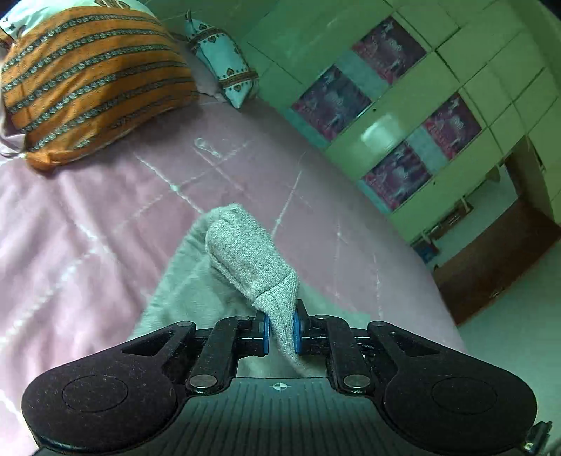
> From this vantage point, how far off is pixel column 353, row 253?
A: 0.31 meters
B: 0.62 meters
C: 0.15 meters
D: 0.08 meters
B
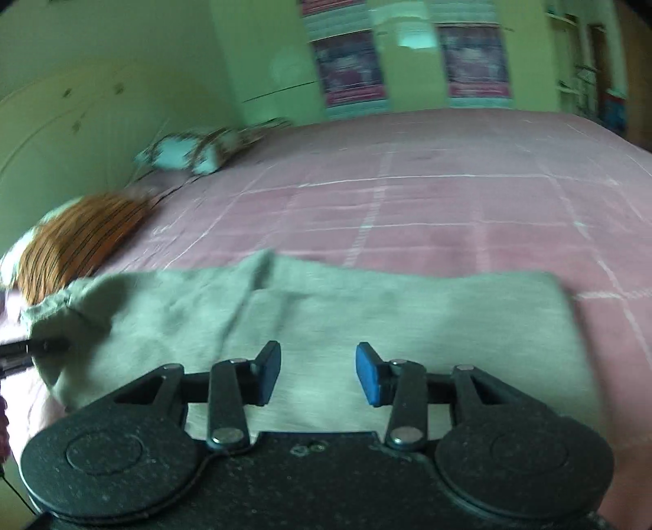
> From this vantage point, how far off is pixel column 133, row 132?
A: 1.09 meters
B: 0.57 meters
A
